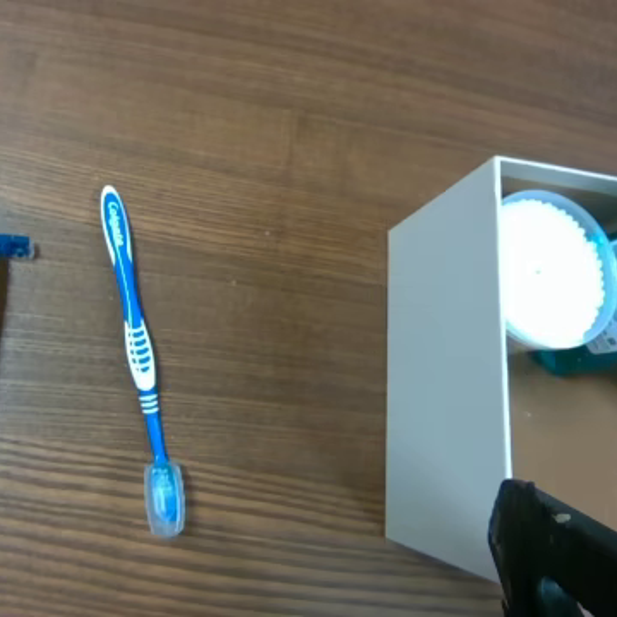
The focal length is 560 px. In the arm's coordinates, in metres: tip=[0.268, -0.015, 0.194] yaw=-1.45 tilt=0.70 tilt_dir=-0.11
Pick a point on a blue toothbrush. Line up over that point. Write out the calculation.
Blue toothbrush: pixel (163, 480)
Where the gripper would land: (150, 460)
Error right in the image ≈ 0.006 m
Error up in the image ≈ -0.010 m
Image right, in the arm's axes = (cos(yaw), sin(yaw)) = (cos(-1.45), sin(-1.45)) = (0.121, -0.993)
Image up, in the arm's axes = (-sin(yaw), cos(yaw)) = (0.993, 0.121)
Move = error right × image right + error up × image up = 0.006 × (0.121, -0.993) + (-0.010) × (0.993, 0.121) = (-0.009, -0.007) m
New position = tip + move = (0.268, -0.015) + (-0.009, -0.007) = (0.259, -0.022) m
Distance to move = √((-0.009)² + (-0.007)²) = 0.011 m
Already lined up (within 0.02 m)? 0.011 < 0.02, so yes
